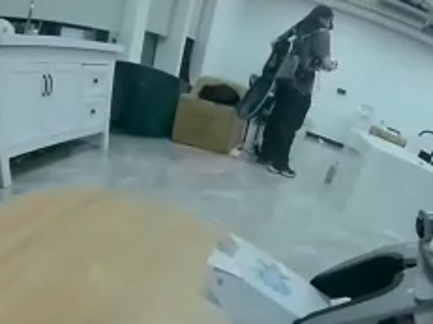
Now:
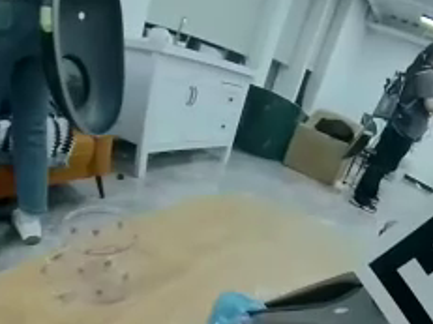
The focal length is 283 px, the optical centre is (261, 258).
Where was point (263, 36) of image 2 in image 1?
[132, 8]
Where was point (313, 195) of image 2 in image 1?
[209, 168]
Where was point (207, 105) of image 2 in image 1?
[68, 92]
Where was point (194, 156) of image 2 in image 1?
[66, 150]
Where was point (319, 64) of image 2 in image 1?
[201, 31]
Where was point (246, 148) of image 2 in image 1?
[128, 130]
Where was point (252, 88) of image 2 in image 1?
[120, 65]
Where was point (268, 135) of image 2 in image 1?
[151, 113]
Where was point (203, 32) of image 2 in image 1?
[58, 14]
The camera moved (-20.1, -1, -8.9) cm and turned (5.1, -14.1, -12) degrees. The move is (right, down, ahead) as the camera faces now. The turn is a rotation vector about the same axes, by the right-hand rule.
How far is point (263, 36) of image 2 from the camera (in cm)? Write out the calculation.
In image 1: (132, 8)
Lens distortion: too large to triangulate
Estimated depth: about 257.8 cm
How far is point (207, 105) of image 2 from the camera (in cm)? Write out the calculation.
In image 1: (68, 92)
Lens distortion: too large to triangulate
Estimated depth: about 180.0 cm
